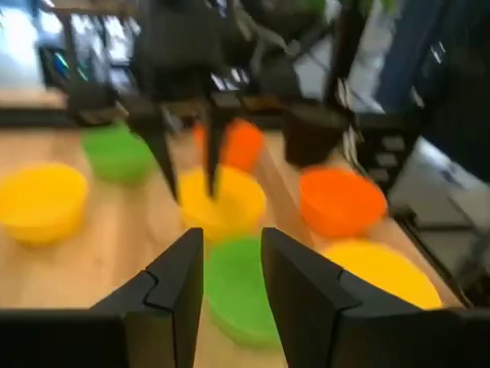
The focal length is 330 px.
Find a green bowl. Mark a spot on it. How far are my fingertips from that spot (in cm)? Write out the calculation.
Where the fingertips would meet: at (235, 245), depth ~ 11.0 cm
Green bowl: at (235, 284), depth ~ 37.3 cm
Ahead = object depth - fingertip depth = 37.3 - 11.0 = 26.3 cm
Right of the fingertips ~ 2.5 cm
Down from the fingertips ~ 9.0 cm
Distance = sqrt(ahead**2 + right**2 + down**2) = sqrt(26.3**2 + 2.5**2 + 9.0**2) = 27.9 cm
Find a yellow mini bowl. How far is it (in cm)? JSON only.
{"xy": [37, 197], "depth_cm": 45.7}
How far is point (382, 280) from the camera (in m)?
0.368
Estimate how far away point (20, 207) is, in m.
0.441
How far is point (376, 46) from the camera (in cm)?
397.9
